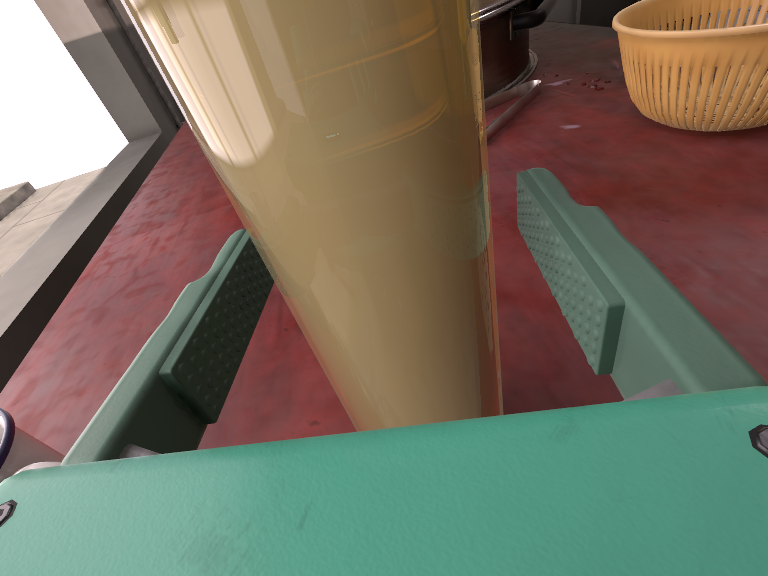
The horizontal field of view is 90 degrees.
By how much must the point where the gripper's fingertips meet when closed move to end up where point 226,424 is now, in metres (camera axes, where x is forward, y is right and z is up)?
(0.110, -0.105, -0.114)

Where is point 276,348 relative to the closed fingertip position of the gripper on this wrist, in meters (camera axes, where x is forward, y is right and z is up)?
(0.153, -0.084, -0.071)

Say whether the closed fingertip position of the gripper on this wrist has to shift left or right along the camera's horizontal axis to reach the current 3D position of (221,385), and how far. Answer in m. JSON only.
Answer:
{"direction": "left", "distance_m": 0.046}

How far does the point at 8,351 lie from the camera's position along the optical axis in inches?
21.05

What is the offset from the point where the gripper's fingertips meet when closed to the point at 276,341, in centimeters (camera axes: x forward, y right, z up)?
(15.9, -8.6, -6.6)

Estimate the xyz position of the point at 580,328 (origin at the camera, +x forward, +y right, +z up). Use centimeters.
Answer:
(9.2, 4.7, -1.0)

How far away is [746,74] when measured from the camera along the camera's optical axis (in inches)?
12.24

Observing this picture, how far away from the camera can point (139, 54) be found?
131.1cm

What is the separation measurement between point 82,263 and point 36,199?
4.822m

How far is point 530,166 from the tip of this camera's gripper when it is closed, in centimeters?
33.5

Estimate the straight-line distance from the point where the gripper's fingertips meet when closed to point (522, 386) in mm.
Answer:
140

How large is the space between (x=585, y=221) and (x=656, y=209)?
0.932 feet

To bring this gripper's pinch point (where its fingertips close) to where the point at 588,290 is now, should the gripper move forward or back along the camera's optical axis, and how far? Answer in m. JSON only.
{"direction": "back", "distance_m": 0.062}

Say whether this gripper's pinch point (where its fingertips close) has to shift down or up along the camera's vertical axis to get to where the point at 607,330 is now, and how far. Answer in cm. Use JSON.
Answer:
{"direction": "down", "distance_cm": 3.2}

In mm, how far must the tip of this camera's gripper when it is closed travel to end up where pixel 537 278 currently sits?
185

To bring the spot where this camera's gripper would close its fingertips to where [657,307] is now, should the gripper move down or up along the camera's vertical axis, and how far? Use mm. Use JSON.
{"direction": "down", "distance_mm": 27}

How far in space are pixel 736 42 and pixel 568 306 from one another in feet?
1.182

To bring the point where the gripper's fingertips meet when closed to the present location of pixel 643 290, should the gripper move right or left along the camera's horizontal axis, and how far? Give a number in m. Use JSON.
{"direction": "right", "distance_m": 0.049}

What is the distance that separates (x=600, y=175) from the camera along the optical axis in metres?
0.372

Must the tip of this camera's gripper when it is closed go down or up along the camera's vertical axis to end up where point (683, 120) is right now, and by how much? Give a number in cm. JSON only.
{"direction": "up", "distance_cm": 13.8}
